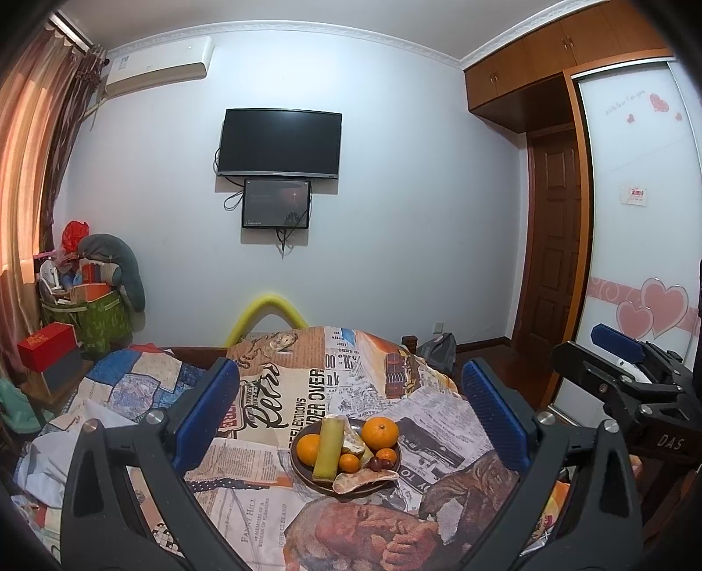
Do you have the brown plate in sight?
yes
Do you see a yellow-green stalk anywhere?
yes
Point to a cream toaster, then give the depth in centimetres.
not in the image
